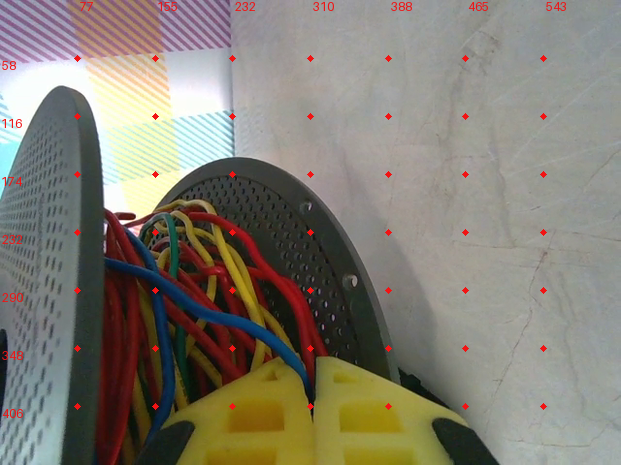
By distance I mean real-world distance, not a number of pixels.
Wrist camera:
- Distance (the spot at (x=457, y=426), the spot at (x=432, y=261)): 0.211 meters
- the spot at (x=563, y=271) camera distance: 0.183 meters
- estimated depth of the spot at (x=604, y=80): 0.147 meters
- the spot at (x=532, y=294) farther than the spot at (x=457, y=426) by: 0.140 meters
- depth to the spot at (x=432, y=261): 0.262 meters
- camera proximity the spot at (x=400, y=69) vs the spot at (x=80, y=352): the spot at (x=80, y=352)
